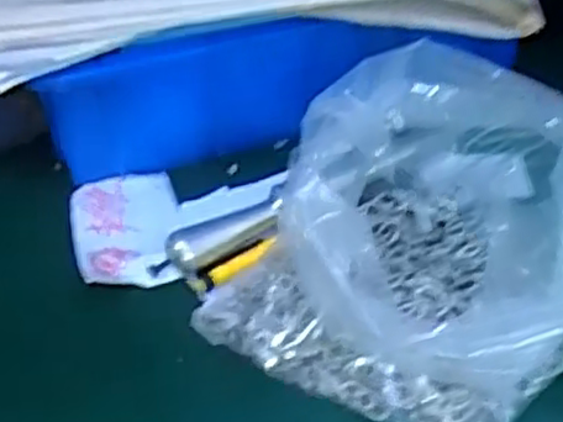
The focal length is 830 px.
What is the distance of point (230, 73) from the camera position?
423 millimetres

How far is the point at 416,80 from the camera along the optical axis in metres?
0.382

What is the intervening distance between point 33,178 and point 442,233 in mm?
219

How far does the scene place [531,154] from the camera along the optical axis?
14.18 inches

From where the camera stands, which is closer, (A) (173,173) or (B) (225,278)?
(B) (225,278)

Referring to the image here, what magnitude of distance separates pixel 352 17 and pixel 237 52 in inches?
2.36

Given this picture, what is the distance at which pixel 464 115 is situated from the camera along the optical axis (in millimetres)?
385

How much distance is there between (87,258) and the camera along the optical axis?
0.418 m

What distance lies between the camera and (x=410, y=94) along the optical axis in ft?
1.278

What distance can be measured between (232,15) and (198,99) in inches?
2.31

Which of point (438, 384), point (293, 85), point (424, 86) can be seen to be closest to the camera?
point (438, 384)

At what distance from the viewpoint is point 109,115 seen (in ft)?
1.389

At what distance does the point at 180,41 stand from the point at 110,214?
0.331 feet

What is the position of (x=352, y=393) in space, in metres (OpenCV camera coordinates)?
(0.031, 0.079, 0.360)

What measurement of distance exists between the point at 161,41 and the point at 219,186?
0.295ft

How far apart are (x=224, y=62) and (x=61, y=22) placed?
0.079 meters

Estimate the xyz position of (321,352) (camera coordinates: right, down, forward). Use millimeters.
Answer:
(18, 61, 362)

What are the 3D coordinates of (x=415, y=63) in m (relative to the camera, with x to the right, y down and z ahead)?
(0.062, -0.068, 0.376)

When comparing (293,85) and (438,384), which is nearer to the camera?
(438,384)

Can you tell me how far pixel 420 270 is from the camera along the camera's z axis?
1.228 feet

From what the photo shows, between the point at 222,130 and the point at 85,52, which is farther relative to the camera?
the point at 222,130

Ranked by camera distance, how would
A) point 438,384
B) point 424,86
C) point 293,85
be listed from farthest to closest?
point 293,85 > point 424,86 > point 438,384

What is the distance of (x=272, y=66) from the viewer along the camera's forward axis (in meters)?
0.425
